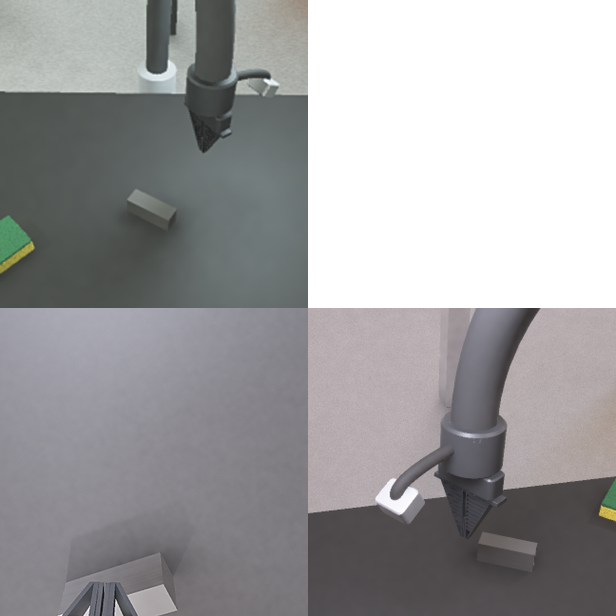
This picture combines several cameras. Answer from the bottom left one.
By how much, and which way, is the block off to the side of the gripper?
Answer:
right: 0.013 m
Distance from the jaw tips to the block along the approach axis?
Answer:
approximately 0.078 m
